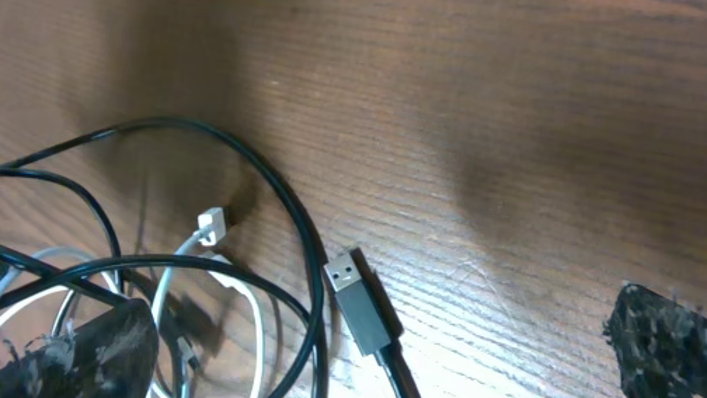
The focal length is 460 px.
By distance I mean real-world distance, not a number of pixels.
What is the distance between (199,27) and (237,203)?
0.099m

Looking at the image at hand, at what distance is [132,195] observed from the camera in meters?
0.254

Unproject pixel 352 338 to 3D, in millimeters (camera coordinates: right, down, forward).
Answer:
(0, 57, 189)

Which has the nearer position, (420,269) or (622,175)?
(622,175)

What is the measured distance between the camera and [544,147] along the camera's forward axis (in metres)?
0.160

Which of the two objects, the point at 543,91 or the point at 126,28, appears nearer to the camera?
the point at 543,91

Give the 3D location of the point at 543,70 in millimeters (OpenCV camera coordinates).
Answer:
(70, -47, 161)

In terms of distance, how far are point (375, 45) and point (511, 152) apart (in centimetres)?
7.4

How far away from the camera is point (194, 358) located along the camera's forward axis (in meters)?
0.226

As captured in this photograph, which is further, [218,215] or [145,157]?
[145,157]

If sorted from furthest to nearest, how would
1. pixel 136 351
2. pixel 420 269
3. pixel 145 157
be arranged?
1. pixel 145 157
2. pixel 420 269
3. pixel 136 351

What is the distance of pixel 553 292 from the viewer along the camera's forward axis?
0.512 feet

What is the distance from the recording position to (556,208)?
0.157 meters

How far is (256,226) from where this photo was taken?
215 mm

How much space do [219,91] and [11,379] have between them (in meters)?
0.182

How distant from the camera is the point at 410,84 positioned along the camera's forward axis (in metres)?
0.184

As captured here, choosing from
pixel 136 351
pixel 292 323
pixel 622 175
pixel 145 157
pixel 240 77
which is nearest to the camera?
pixel 136 351

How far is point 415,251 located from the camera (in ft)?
0.589

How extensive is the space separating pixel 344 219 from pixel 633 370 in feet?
0.410

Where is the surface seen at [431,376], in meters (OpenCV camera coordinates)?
(0.030, 0.067, 0.174)

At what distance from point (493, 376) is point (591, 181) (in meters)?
0.077

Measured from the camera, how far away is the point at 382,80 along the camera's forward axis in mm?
190

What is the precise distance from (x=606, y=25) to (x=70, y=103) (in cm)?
29.5
